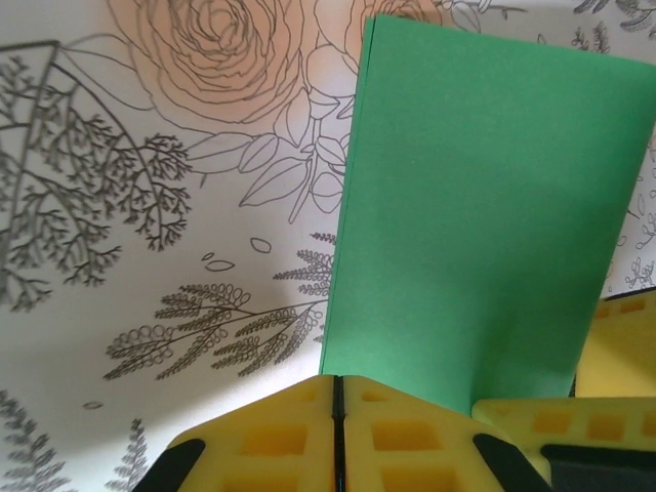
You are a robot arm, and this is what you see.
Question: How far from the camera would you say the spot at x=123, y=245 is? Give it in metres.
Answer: 0.079 metres.

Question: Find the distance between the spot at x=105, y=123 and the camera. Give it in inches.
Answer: 2.9 inches.

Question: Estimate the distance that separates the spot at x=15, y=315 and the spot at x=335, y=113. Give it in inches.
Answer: 3.0 inches.

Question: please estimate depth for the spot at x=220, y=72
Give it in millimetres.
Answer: 80 millimetres.

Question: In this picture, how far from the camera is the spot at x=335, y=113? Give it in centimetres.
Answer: 9.3 centimetres.

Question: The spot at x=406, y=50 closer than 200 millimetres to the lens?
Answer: Yes.

